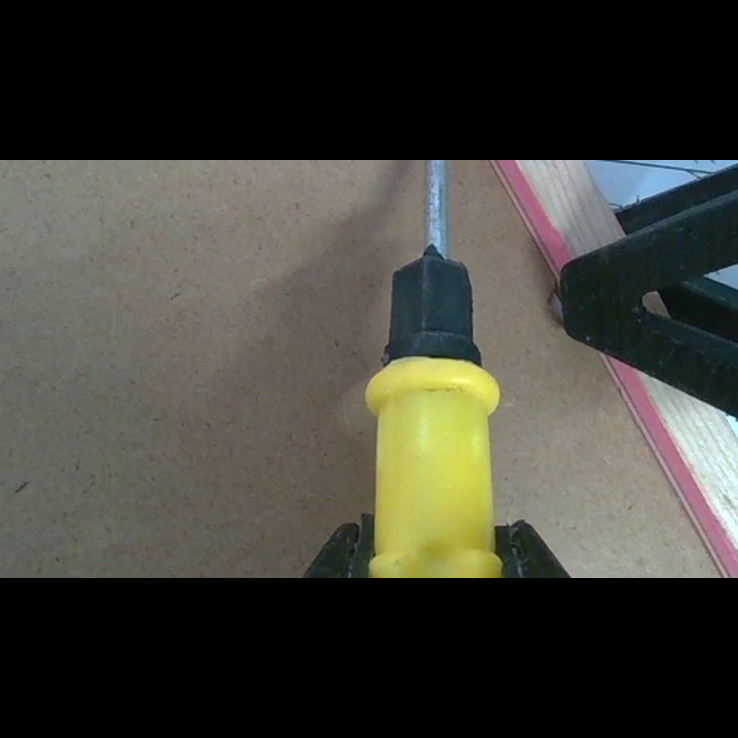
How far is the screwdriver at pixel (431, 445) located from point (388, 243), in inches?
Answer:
1.9 inches
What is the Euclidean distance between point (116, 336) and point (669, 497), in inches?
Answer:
4.3 inches
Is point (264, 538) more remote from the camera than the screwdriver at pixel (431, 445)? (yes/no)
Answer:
Yes
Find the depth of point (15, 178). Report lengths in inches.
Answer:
4.1 inches
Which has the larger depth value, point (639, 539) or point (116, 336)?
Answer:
Point (639, 539)
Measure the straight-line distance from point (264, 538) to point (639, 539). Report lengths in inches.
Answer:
2.9 inches
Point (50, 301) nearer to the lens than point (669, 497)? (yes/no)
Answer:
Yes
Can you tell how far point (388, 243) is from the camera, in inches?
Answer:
4.7 inches
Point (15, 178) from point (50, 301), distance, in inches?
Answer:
0.8 inches
